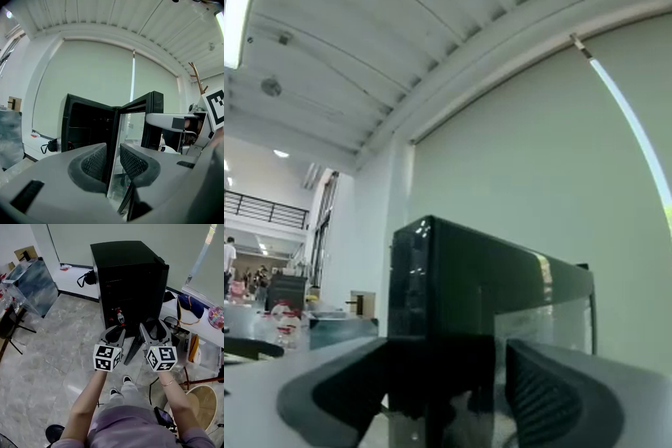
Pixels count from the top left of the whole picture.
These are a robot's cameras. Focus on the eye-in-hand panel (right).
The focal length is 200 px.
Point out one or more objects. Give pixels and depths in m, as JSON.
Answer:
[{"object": "fridge door", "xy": [435, 282], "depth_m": 0.089}]

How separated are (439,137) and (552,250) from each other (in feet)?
4.781

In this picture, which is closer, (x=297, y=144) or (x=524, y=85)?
(x=524, y=85)

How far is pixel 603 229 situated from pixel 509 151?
724 mm

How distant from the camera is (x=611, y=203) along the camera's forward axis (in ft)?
2.400

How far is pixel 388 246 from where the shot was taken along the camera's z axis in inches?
64.14

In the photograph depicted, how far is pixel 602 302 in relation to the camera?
66.4 cm

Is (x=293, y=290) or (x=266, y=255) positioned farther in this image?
(x=266, y=255)

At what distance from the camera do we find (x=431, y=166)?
1.780 meters

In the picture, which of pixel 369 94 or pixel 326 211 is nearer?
pixel 369 94

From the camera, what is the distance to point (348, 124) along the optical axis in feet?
7.135

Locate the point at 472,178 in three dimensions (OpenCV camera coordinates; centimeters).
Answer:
(17.4, -32.4, 137.1)

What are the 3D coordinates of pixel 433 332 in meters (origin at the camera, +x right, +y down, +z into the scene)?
(-0.007, 0.050, 0.083)

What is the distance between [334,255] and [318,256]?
2.656 metres

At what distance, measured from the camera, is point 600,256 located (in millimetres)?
717

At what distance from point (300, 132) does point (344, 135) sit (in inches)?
24.85

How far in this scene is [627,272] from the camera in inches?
24.62

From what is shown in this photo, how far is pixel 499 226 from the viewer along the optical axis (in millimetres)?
1120
